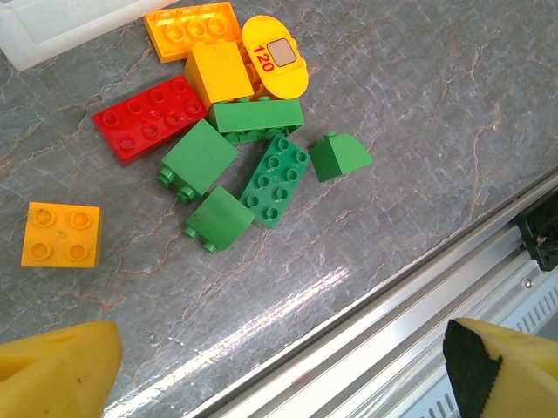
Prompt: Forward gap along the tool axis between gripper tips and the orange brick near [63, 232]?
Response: ~0.078 meters.

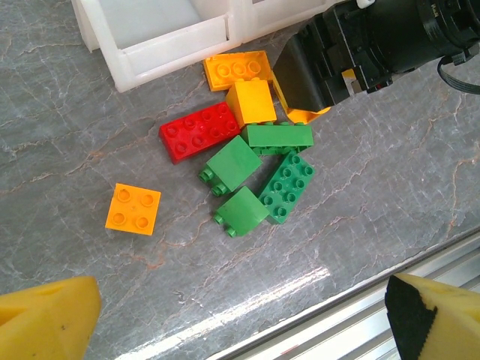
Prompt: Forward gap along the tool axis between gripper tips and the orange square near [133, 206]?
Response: ~0.106 meters.

